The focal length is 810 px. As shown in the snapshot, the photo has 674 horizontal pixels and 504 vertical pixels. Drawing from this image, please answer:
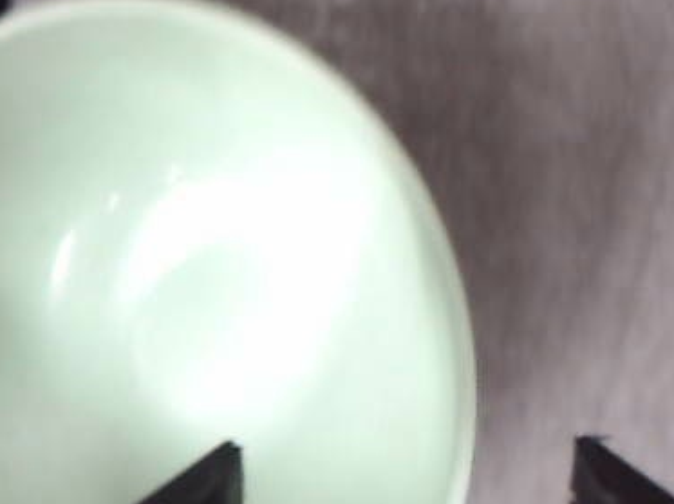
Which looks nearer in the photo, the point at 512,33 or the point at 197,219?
the point at 512,33

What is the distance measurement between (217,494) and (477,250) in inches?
3.64

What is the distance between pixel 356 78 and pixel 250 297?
5.8 centimetres

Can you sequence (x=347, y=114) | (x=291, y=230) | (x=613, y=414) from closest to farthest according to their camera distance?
1. (x=347, y=114)
2. (x=613, y=414)
3. (x=291, y=230)

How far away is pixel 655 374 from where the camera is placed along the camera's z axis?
0.169 metres

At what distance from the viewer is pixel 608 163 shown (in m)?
0.172

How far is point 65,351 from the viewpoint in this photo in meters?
0.211

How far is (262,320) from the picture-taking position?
198mm

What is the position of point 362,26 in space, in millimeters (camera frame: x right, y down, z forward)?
(6, -52, 191)

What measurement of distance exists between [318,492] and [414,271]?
62 mm

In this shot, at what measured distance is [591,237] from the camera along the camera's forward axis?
0.569ft

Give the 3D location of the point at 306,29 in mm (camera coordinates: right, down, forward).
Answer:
(-7, -52, 195)

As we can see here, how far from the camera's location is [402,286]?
16.7 cm

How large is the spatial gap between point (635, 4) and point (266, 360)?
11.6cm

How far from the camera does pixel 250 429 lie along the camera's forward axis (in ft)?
0.653

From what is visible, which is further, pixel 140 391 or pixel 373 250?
pixel 140 391

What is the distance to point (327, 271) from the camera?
0.624 feet

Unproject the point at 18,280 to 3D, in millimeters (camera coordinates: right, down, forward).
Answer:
(-76, 7, 203)

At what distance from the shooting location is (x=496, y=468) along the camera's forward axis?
0.180m

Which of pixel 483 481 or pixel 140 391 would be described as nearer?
pixel 483 481

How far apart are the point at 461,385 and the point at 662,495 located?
3.7cm

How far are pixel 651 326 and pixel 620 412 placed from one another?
0.020 meters

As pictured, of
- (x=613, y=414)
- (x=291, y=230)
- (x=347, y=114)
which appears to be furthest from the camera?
(x=291, y=230)
